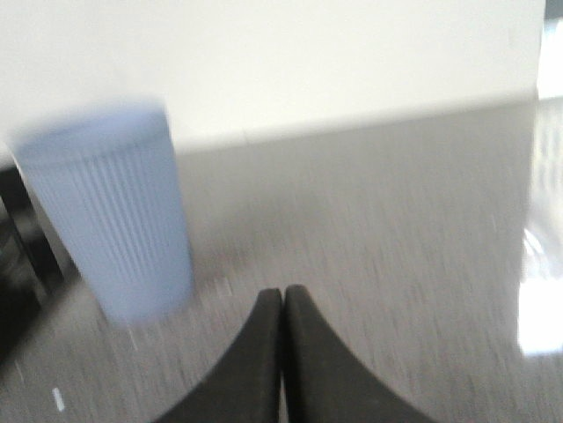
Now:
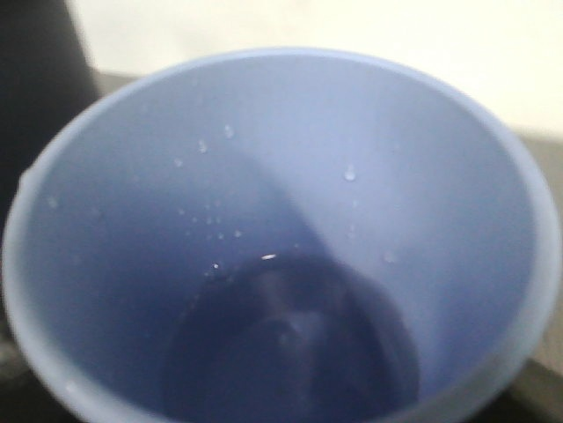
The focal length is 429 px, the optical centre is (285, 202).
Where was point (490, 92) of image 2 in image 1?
[260, 96]
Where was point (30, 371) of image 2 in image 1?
on the gripper
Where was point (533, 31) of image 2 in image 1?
[266, 50]
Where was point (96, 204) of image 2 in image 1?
out of view
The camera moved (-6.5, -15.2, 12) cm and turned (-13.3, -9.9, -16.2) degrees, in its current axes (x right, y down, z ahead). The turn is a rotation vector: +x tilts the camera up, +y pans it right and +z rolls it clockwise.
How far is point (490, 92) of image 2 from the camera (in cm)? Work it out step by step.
Match in image 1: (260, 96)
Lens distortion: small
Without the rotation = (260, 96) rotated by (13.3, 9.9, 16.2) degrees = (384, -11)
Parallax in x = 384 - 490 = -106 px
Pixels from centre = 384 - 285 = 99 px
Depth = (focal length * move right - pixels from centre * move ahead) / parallax = (429 * (-6.5) - 99 * 12) / (-106) = (-2788.5 - 1188) / (-106) = -3976.5 / (-106) = 37.5 cm
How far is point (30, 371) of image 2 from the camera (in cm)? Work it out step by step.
Match in image 1: it moves with the camera, so can't triangulate
Depth by eye ~ 5.9 cm
